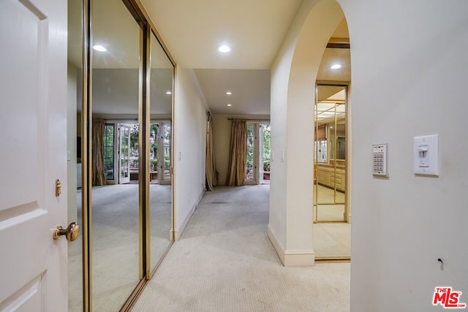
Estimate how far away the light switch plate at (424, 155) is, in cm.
57.8
